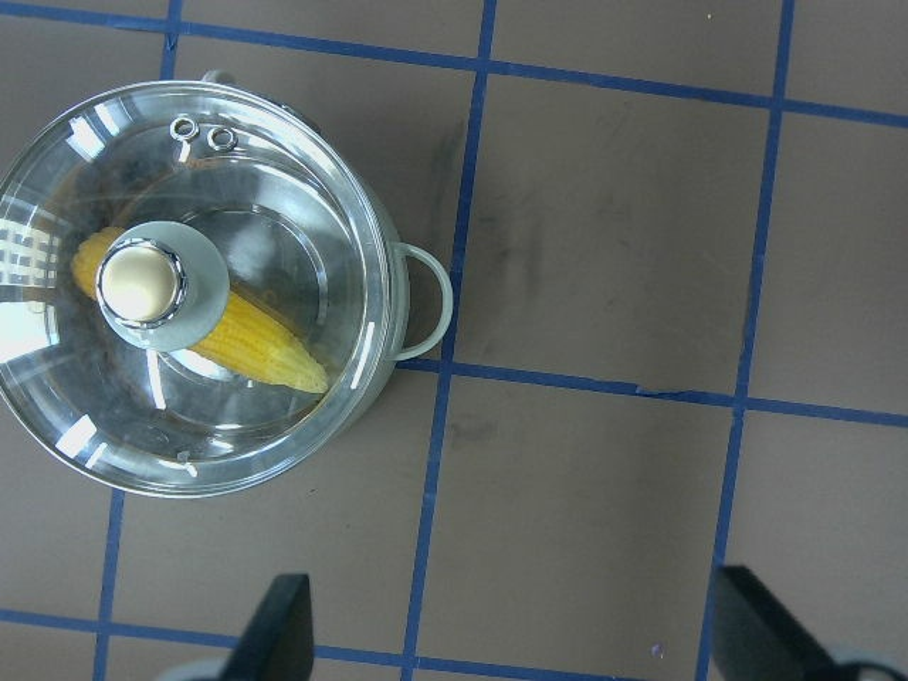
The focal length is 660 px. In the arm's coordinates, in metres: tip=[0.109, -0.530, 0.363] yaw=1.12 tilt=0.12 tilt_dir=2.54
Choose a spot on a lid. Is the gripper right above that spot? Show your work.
Lid: pixel (187, 234)
Spot straight below the gripper: (466, 424)
Gap right in the image ≈ -0.149 m
Gap up in the image ≈ 0.120 m
Image right, in the arm's axes = (cos(yaw), sin(yaw)) = (cos(1.12), sin(1.12)) = (0.436, 0.900)
Image up, in the arm's axes = (-sin(yaw), cos(yaw)) = (-0.900, 0.436)
Move = gap right × image right + gap up × image up = -0.149 × (0.436, 0.900) + 0.120 × (-0.900, 0.436) = (-0.173, -0.082) m
Goal = tip + move = (0.109, -0.530) + (-0.173, -0.082) = (-0.064, -0.612) m
Length of the move = √((-0.173)² + (-0.082)²) = 0.191 m
Lined up (within 0.02 m)? 0.191 ≥ 0.02, so no
